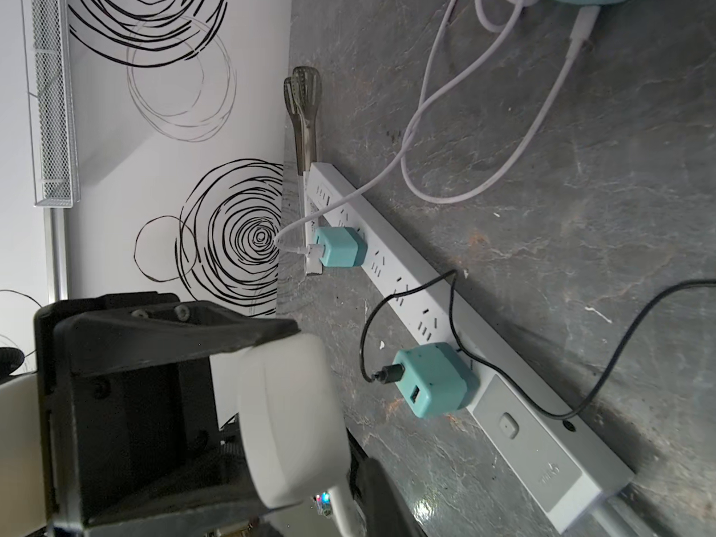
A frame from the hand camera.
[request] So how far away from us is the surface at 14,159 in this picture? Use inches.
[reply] ~21.8 inches
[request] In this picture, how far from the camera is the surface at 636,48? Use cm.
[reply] ~24.9 centimetres
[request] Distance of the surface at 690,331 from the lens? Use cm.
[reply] ~23.3 centimetres
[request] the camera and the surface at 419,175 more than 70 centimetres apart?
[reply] No
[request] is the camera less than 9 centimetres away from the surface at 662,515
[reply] No
